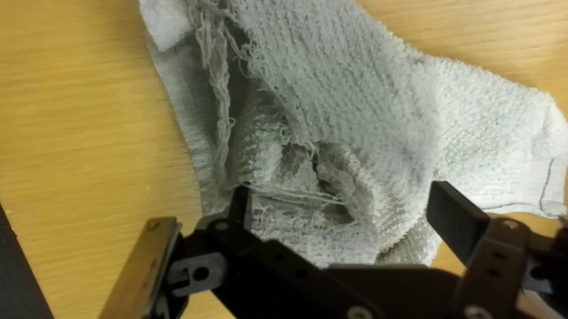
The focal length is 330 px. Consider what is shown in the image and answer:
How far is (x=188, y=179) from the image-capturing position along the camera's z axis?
0.219 meters

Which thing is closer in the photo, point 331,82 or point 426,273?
point 426,273

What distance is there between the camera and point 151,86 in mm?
197

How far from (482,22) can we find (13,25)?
0.280 meters

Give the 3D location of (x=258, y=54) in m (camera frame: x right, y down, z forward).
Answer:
(-0.012, -0.050, 0.153)

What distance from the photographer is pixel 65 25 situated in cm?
18.0

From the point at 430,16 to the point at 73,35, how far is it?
0.702ft

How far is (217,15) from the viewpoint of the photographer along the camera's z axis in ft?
0.523

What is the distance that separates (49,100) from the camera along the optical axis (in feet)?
0.627

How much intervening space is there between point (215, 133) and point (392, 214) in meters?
0.116

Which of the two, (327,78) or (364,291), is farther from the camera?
(327,78)

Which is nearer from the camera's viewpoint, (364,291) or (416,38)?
(364,291)

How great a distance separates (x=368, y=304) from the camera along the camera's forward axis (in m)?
0.072

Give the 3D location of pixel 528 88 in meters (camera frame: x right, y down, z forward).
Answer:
(0.155, -0.046, 0.207)

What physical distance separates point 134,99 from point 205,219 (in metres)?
0.116

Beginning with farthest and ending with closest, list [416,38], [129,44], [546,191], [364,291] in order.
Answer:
1. [546,191]
2. [416,38]
3. [129,44]
4. [364,291]

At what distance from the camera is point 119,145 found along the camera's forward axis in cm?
20.5

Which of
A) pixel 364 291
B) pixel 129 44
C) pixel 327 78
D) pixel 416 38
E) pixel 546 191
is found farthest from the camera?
pixel 546 191

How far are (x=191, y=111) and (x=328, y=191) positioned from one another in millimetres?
99

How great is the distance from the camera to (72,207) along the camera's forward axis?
0.700 feet

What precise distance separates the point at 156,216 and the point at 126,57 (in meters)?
0.105

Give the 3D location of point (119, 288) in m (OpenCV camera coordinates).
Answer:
(-0.042, 0.033, 0.084)

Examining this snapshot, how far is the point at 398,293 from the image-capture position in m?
0.086
